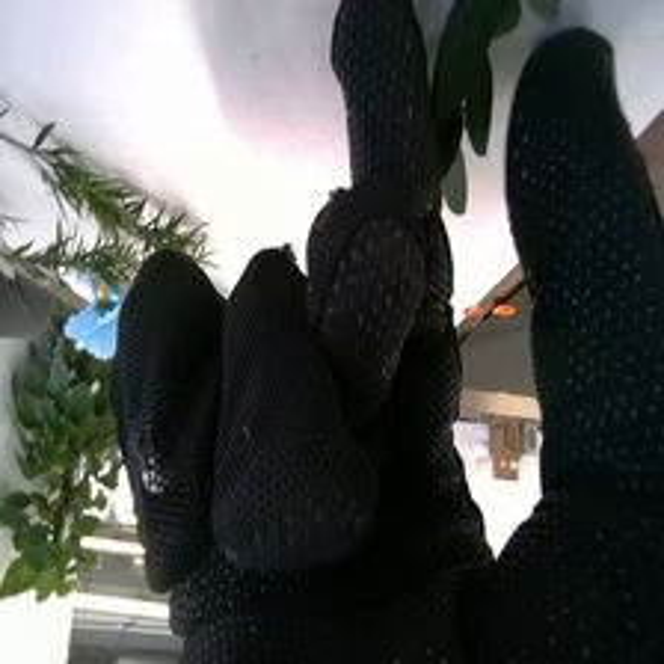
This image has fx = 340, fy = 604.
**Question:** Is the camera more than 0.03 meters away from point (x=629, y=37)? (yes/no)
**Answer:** Yes

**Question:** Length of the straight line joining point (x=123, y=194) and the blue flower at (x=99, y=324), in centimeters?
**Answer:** 11.4

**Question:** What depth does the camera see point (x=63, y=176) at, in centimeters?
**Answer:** 12.7

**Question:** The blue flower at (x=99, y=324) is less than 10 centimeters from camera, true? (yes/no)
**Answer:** No

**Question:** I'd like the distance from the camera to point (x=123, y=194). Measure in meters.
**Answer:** 0.141

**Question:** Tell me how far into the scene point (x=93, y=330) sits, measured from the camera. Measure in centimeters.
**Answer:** 22.5

